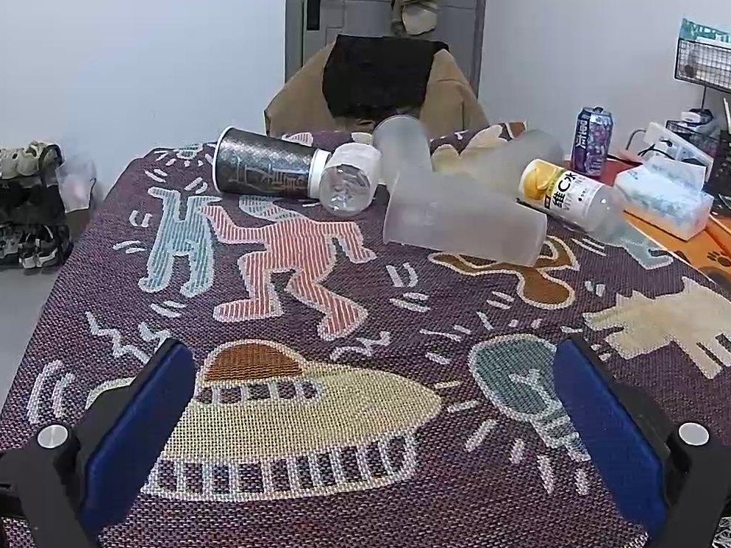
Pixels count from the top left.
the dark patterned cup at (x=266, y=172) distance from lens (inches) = 21.1
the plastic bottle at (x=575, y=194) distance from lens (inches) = 19.7
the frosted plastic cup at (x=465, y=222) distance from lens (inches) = 17.0
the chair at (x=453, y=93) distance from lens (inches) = 42.3
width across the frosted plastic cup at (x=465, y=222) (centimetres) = 7.7
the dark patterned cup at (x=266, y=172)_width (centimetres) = 7.2
